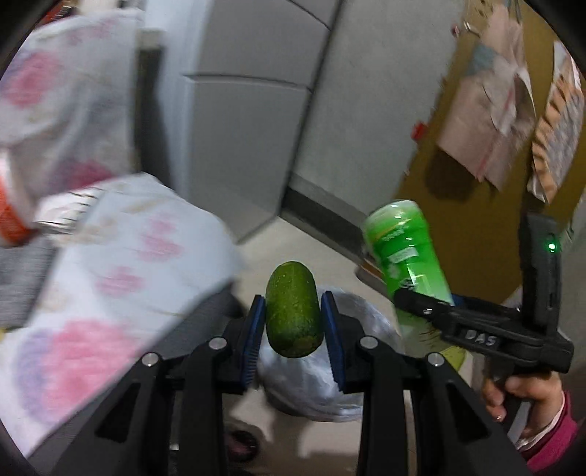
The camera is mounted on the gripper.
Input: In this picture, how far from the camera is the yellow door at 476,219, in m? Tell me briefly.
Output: Somewhere near 0.611 m.
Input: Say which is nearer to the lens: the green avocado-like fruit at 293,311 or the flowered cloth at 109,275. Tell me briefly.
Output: That would be the green avocado-like fruit.
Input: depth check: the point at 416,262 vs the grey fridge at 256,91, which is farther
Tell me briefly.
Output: It's the grey fridge at 256,91.
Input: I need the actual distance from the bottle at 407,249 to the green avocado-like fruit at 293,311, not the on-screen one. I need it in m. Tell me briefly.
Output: About 0.123 m apart.
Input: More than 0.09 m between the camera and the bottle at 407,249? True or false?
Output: True.
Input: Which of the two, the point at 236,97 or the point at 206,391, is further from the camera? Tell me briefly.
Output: Probably the point at 236,97.
